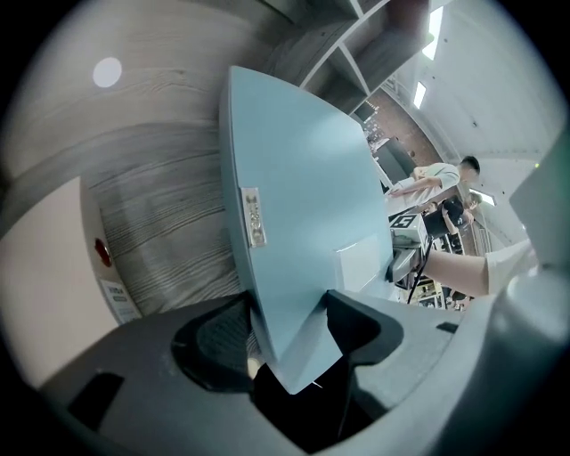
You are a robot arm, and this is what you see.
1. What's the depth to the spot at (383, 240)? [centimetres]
14.7
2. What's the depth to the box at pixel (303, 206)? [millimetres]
99
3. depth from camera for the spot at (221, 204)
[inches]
7.3
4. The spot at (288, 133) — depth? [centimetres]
10.3
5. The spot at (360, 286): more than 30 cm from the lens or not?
No
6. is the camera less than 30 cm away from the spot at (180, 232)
Yes
